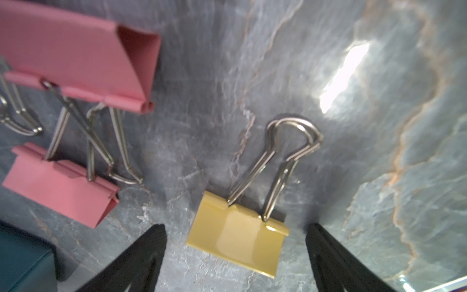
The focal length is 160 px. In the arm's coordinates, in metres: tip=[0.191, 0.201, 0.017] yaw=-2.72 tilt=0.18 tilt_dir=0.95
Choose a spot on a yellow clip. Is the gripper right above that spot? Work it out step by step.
Yellow clip: pixel (237, 240)
Spot straight below the gripper: (235, 235)
Offset right in the picture ≈ 0.002 m
Offset up in the picture ≈ 0.007 m, ignoring height (the point only appears below the landing spot because of the viewpoint)
Picture right, in the arm's axes = (cos(yaw), sin(yaw)) = (cos(-2.72), sin(-2.72)) = (-0.912, -0.409)
Picture up, in the arm's axes = (-sin(yaw), cos(yaw)) = (0.409, -0.912)
Move = offset right * picture right + offset up * picture up = 0.002 * (-0.912, -0.409) + 0.007 * (0.409, -0.912) = (0.001, -0.007) m
Target = tip + move = (0.191, 0.201) + (0.001, -0.007) = (0.192, 0.194) m
Distance to move = sqrt(0.001^2 + (-0.007)^2) = 0.007 m
Lined up (within 0.02 m)? 0.007 < 0.02, so yes
